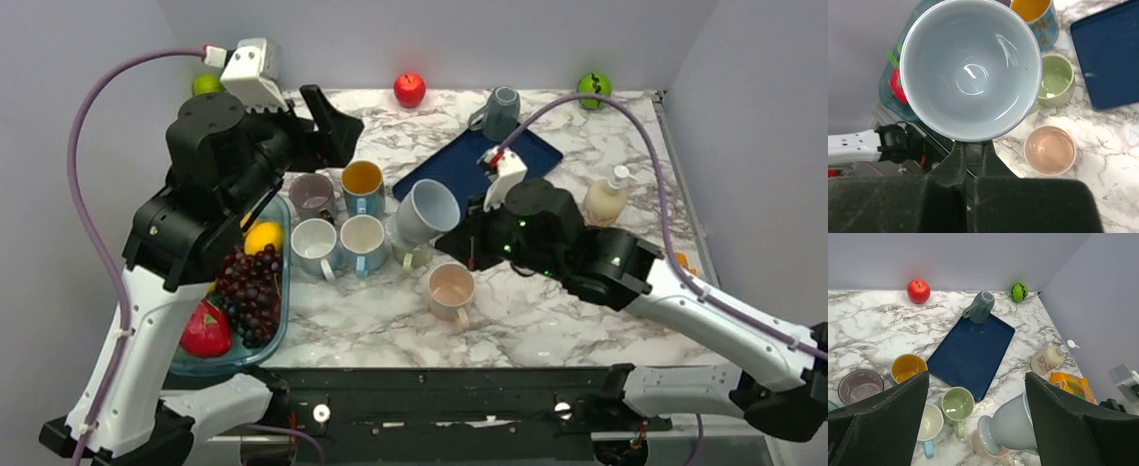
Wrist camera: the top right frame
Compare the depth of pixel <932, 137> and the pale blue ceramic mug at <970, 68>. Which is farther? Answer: pixel <932, 137>
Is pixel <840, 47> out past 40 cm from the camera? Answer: yes
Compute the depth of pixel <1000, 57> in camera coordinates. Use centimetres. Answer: 13.5 cm
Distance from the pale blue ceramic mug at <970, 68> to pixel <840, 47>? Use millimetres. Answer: 589 mm
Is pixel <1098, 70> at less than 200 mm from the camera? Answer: no
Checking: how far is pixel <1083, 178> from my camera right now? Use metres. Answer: 0.369 m
